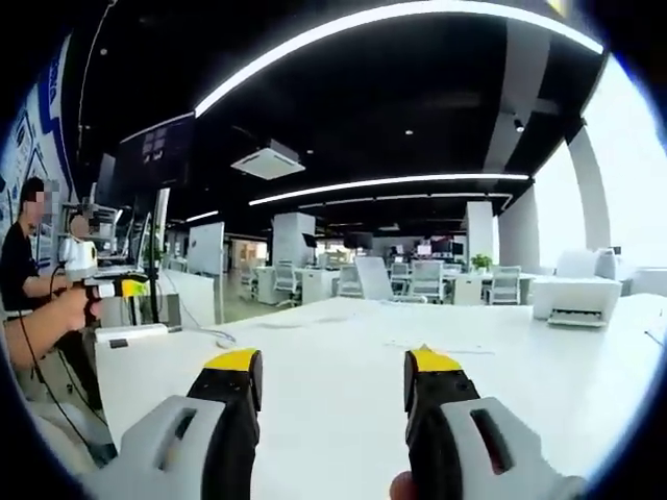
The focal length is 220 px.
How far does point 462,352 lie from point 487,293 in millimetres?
2829

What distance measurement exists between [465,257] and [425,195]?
2012 mm

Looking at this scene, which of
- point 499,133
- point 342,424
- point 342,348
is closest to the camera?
point 342,424

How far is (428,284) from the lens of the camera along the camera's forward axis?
283.1cm

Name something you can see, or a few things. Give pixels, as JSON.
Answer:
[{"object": "power strip", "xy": [130, 333]}]

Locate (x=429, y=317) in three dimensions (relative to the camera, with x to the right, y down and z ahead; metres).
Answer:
(0.365, 0.239, 0.745)

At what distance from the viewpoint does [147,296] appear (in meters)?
1.270

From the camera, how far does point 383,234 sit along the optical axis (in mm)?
5397

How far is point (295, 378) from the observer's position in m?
0.341

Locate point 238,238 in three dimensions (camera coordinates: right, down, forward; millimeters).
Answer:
(-2190, -363, 4758)

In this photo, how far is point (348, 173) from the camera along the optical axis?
13.703 ft

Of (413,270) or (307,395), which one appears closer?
(307,395)

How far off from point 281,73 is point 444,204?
15.365 ft

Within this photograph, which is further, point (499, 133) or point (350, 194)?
point (350, 194)

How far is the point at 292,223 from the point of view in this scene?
15.746ft

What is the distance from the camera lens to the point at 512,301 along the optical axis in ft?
7.286

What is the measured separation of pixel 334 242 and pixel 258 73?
3.940 m

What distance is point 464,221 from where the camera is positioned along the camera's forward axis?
16.252ft
